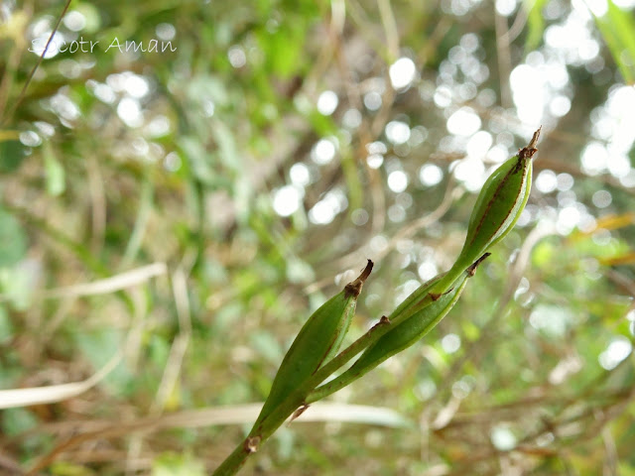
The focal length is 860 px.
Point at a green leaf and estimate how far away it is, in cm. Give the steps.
Position in the image: (54, 172)
Edges: (47, 142), (59, 194)
Span in pixels = sqrt((59 - 47)^2 + (194 - 142)^2) = 53 px
Physical span ≈ 4.0 cm
Distance = focal length * physical span / span in pixels = 860 * 4.0 / 53 = 64.9 cm
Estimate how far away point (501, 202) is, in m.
0.263
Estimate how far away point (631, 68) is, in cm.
47.6
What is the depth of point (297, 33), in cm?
89.6
